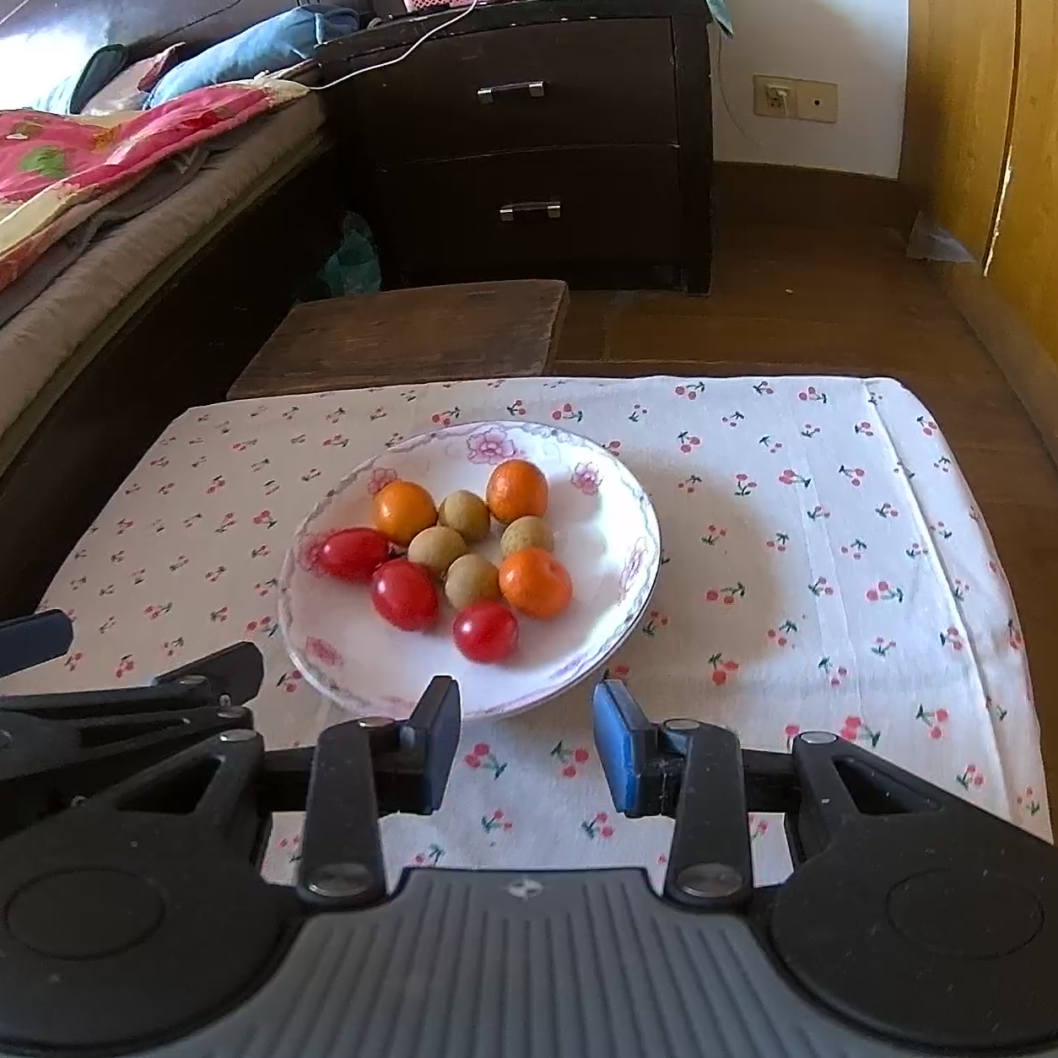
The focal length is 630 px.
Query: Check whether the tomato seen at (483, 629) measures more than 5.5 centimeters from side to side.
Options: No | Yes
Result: No
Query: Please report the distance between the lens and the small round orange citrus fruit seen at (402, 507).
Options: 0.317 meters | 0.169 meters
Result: 0.317 meters
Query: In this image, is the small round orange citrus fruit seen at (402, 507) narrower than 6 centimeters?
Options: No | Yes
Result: Yes
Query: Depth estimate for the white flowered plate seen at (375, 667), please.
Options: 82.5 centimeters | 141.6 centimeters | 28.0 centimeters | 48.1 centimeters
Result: 28.0 centimeters
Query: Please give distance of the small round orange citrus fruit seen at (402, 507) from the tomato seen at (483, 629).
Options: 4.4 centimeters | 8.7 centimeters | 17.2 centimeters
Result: 8.7 centimeters
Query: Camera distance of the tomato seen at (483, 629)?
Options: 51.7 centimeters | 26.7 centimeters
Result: 26.7 centimeters
